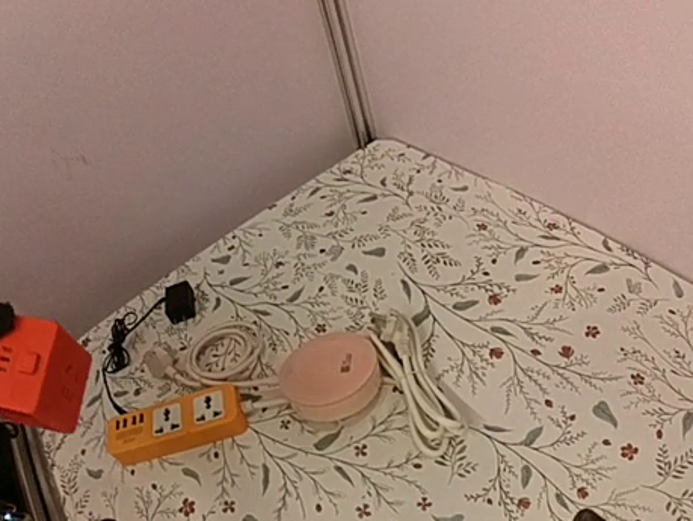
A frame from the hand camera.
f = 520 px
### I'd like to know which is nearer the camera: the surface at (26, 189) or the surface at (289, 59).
the surface at (26, 189)

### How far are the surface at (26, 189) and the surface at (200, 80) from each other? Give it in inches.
11.4 in

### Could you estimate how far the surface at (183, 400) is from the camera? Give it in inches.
20.4 in

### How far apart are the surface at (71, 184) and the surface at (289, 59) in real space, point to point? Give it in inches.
14.9 in

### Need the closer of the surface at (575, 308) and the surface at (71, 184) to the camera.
the surface at (575, 308)

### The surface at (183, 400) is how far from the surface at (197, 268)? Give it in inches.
10.2 in

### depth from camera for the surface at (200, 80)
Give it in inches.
27.3 in

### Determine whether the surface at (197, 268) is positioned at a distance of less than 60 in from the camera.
yep

